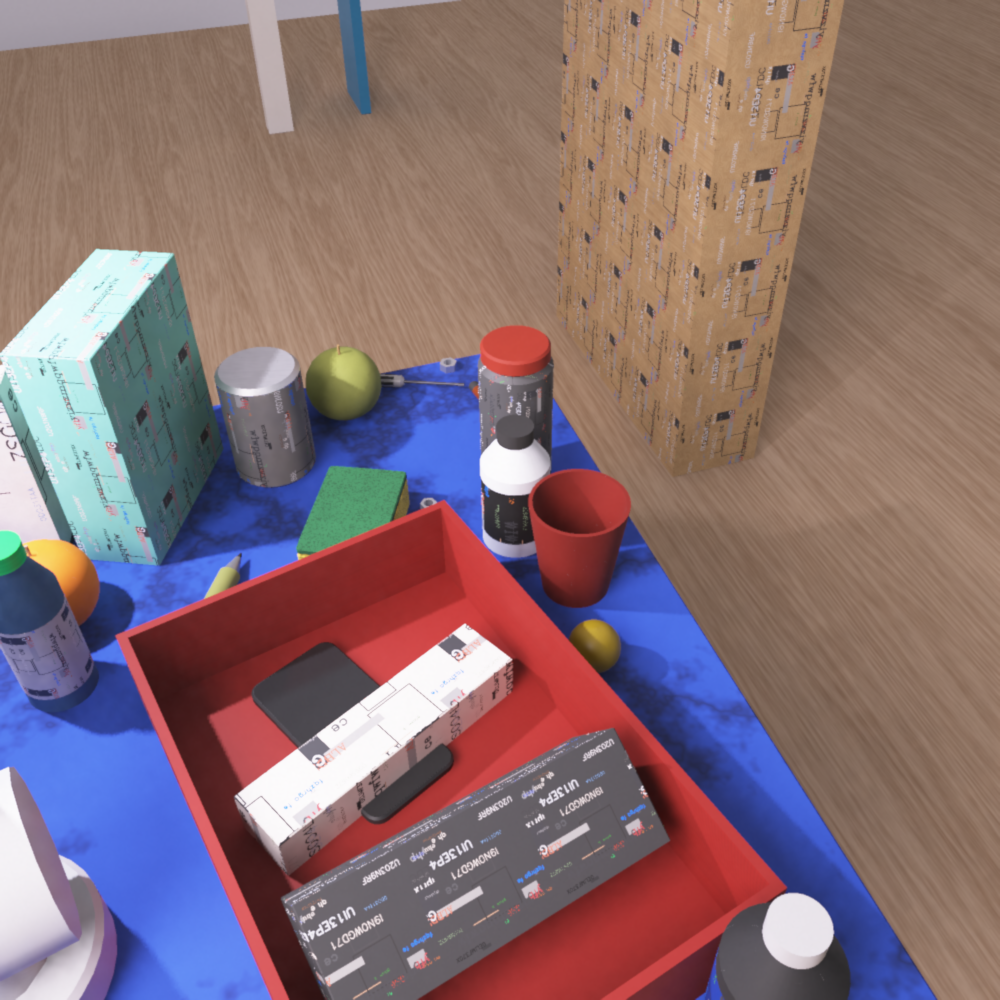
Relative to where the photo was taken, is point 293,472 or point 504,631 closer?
point 504,631

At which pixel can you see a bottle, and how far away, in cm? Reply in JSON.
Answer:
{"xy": [511, 486], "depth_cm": 79.1}

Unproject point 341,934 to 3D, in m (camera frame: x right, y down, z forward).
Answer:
(-0.082, 0.225, 0.515)

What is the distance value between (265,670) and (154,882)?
17.2 centimetres

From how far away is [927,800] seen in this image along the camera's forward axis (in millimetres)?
1522

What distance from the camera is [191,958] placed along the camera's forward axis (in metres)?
0.594

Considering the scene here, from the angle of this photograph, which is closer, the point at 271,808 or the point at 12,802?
the point at 12,802

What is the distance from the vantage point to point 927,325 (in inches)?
99.82

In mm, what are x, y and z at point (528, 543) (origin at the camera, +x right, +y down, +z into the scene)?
(24, 36, 835)

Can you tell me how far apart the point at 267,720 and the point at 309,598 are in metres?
0.096

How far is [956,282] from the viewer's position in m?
2.696

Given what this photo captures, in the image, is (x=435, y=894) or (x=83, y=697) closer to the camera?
(x=435, y=894)

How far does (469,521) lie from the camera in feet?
2.880

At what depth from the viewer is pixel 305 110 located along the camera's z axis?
3.724m

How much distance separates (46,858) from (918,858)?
129.5 centimetres

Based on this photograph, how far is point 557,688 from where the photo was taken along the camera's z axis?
70.7 centimetres

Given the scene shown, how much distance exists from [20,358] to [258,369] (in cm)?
20.3

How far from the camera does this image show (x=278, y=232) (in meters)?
2.979
